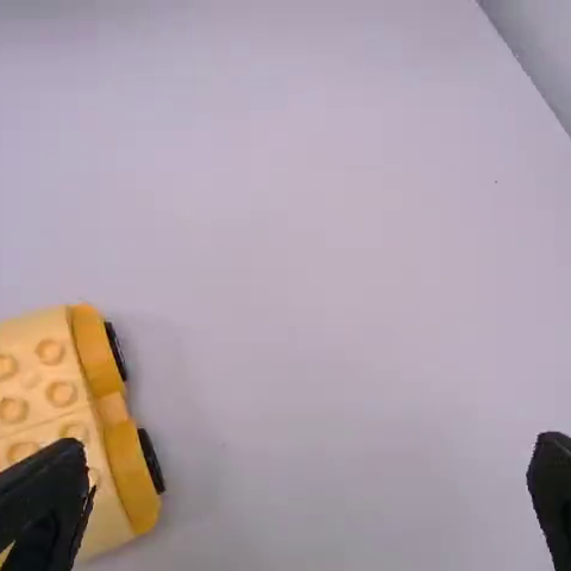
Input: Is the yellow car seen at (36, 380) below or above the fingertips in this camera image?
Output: Above
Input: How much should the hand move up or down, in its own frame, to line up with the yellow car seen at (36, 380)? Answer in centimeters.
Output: Down 2.7 centimeters
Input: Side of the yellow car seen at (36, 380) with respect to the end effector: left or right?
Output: Left
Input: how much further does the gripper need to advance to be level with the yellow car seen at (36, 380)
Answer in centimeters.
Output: 6.2 centimeters
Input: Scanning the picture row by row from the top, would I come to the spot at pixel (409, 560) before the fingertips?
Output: No
